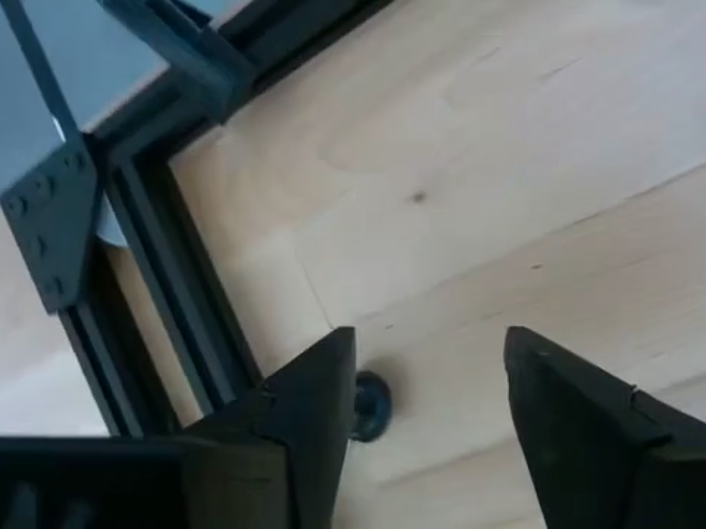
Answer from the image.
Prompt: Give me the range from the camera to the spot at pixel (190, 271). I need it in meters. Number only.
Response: 0.195

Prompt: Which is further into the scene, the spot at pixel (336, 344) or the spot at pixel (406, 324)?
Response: spot at pixel (406, 324)

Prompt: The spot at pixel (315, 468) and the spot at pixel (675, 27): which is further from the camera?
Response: spot at pixel (675, 27)

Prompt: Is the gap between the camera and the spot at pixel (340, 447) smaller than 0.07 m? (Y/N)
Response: N

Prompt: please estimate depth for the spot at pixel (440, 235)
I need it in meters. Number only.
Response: 0.164

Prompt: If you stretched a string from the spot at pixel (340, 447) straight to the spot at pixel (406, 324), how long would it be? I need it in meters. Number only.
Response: 0.086

